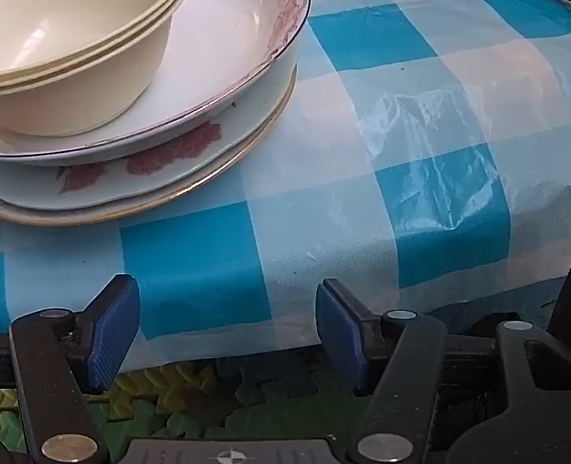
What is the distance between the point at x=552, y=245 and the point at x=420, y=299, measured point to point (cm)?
7.0 cm
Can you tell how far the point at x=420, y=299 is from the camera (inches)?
9.2 in
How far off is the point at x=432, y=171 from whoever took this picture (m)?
0.228 m
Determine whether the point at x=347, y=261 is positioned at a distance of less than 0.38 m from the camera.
Yes
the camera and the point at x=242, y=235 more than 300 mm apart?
No
